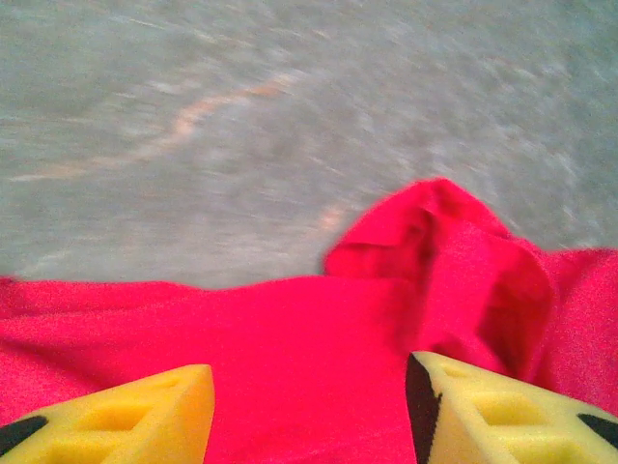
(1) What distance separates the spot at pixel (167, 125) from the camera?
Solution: Approx. 24.0 centimetres
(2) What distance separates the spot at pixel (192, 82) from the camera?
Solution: Approx. 24.9 centimetres
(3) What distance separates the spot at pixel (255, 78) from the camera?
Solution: Approx. 26.0 centimetres
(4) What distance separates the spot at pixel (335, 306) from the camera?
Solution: Approx. 22.3 centimetres
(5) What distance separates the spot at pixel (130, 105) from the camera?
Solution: Approx. 23.7 centimetres
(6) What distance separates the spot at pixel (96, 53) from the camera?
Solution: Approx. 23.9 centimetres
